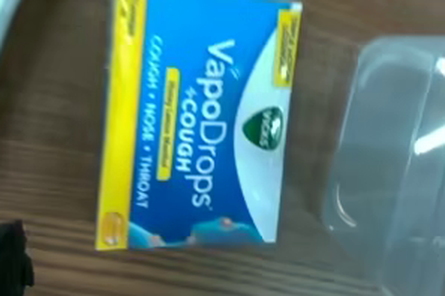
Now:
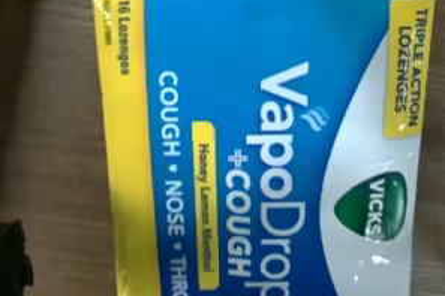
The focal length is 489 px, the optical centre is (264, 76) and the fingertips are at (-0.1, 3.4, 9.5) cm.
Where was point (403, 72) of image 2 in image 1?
[283, 50]
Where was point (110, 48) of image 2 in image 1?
[123, 19]
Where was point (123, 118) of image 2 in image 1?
[126, 62]
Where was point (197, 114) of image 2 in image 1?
[170, 63]
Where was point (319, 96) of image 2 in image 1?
[239, 59]
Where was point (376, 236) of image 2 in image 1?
[265, 147]
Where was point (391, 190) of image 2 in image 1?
[274, 118]
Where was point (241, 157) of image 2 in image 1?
[193, 92]
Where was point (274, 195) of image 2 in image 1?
[209, 116]
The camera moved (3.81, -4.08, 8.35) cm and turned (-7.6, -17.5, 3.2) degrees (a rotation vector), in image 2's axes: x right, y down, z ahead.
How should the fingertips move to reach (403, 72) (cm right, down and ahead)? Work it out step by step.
Match in image 1: (283, 50)
Lens distortion: small
Without the rotation = (283, 50) rotated by (7.6, 17.5, -3.2) degrees = (438, -26)
Parallax in y = -26 − 72 = -98 px
Pixels from centre = -26 − 76 = -102 px
Depth = (focal length × move down − pixels from centre × move ahead) ÷ parallax = (489 × (-4.08) − (-102) × 8.35) ÷ (-98) = (-1995.12 − (-851.7)) ÷ (-98) = -1143.42 ÷ (-98) = 11.7 cm
Right of the camera = (x − centre x) × depth ÷ focal length = (403 − 264) × 11.7 ÷ 489 = 3.3 cm
Down from the camera = (y − centre y) × depth ÷ focal length = (72 − 76) × 11.7 ÷ 489 = -0.1 cm
Offset = (right, down, depth) − fingertips = (3.3, -0.1, 11.7) − (-0.1, 3.4, 9.5) = (3.4, -3.5, 2.2) cm
If I closed now, would that point be between the fingertips? no
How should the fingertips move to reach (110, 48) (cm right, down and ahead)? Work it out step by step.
Match in image 1: (123, 19)
Lens distortion: small
Without the rotation = (123, 19) rotated by (7.6, 17.5, -3.2) degrees = (270, -41)
Parallax in x = 270 − 110 = 160 px
Pixels from centre = 270 − 264 = 6 px
Depth = (focal length × move right − pixels from centre × move ahead) ÷ parallax = (489 × 3.81 − 6 × 8.35) ÷ 160 = (1863.09 − 50.1) ÷ 160 = 1812.99 ÷ 160 = 11.3 cm
Right of the camera = (x − centre x) × depth ÷ focal length = (110 − 264) × 11.3 ÷ 489 = -3.6 cm
Down from the camera = (y − centre y) × depth ÷ focal length = (48 − 76) × 11.3 ÷ 489 = -0.6 cm
Offset = (right, down, depth) − fingertips = (-3.6, -0.6, 11.3) − (-0.1, 3.4, 9.5) = (-3.5, -4.0, 1.8) cm
If I closed now, would that point be between the fingertips? no
